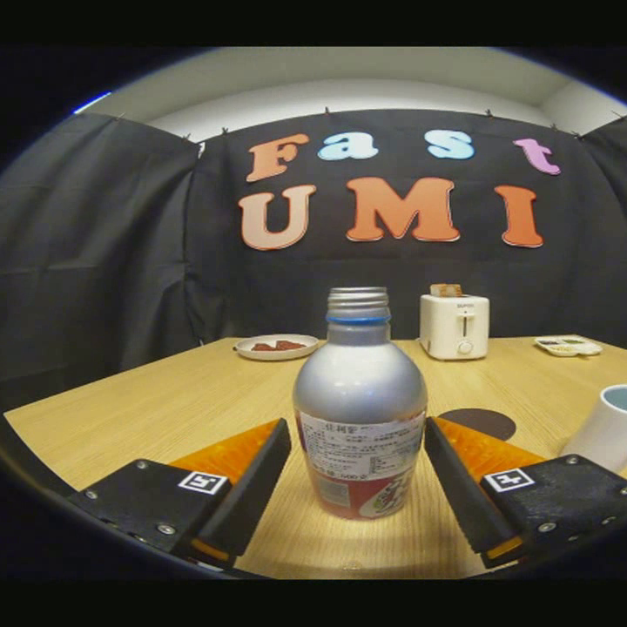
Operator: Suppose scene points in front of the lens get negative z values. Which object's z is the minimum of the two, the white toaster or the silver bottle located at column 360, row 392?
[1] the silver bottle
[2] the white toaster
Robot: [2] the white toaster
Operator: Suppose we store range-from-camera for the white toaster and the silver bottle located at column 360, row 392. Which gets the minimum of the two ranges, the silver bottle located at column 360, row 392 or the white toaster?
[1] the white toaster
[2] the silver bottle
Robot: [2] the silver bottle
